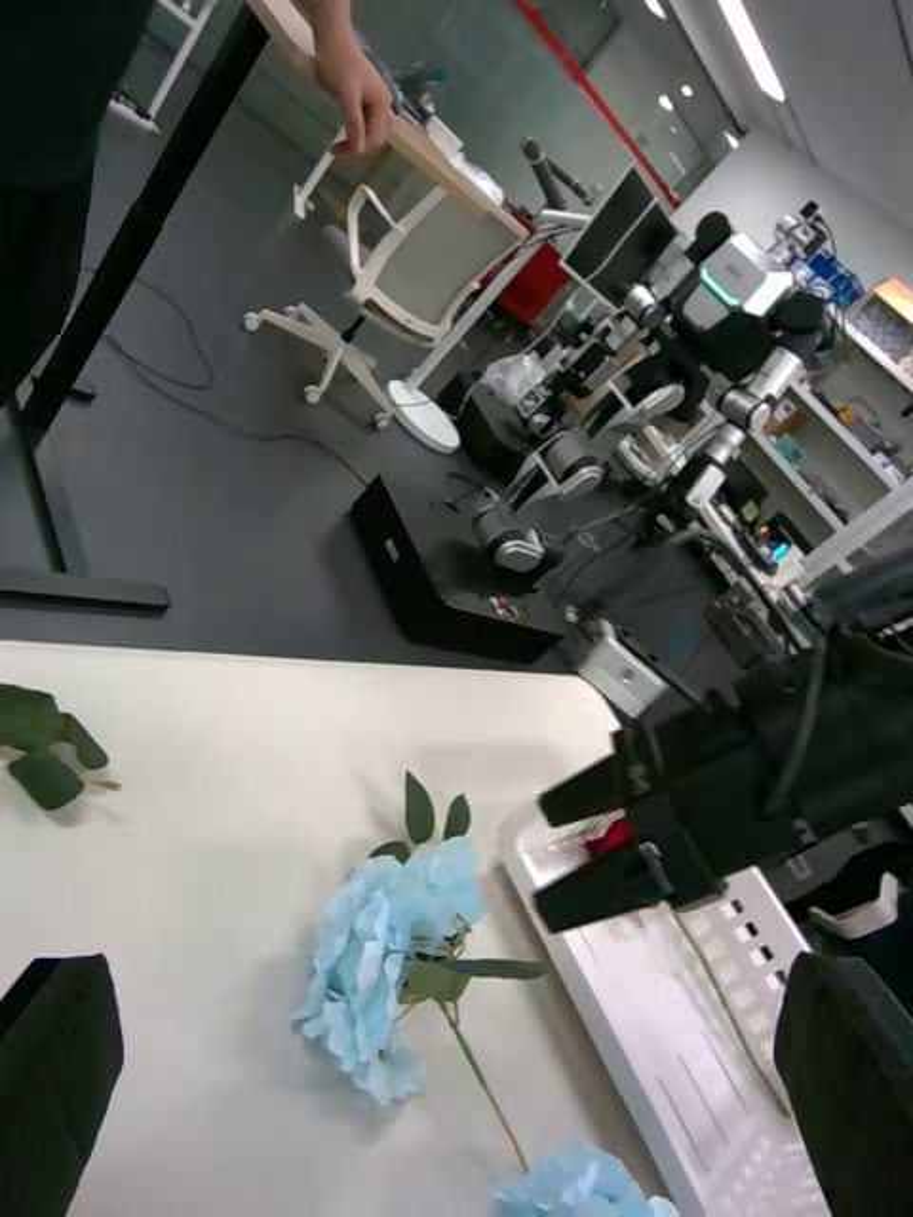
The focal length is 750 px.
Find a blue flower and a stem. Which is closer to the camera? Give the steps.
Blue flower: at (366, 944), depth ~ 42.7 cm
Stem: at (522, 1160), depth ~ 49.2 cm
Depths: 42.7 < 49.2
Answer: blue flower
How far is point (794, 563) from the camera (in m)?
3.38
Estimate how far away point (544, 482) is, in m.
2.47
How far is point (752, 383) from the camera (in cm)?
204.6
